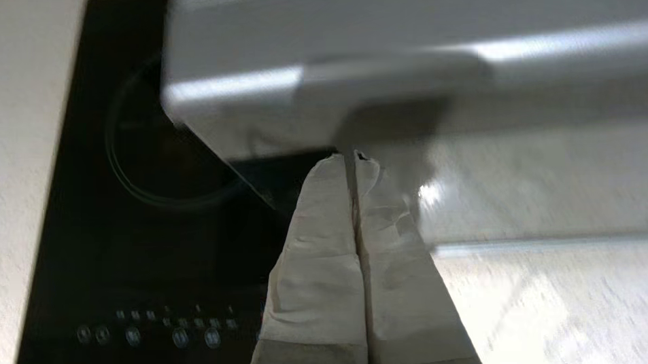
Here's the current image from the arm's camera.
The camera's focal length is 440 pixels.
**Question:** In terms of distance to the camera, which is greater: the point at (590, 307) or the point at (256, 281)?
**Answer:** the point at (256, 281)

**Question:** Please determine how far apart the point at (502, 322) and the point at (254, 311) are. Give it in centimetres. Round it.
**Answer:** 19 cm

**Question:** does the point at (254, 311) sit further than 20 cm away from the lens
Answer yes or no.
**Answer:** yes

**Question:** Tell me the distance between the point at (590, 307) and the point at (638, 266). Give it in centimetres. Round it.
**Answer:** 4 cm

